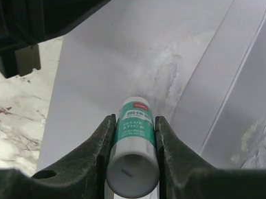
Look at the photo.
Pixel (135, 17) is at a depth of 16 centimetres.
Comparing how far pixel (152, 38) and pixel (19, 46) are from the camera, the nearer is pixel (19, 46).
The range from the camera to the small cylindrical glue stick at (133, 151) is 10 centimetres.
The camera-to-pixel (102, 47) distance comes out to 17 centimetres.
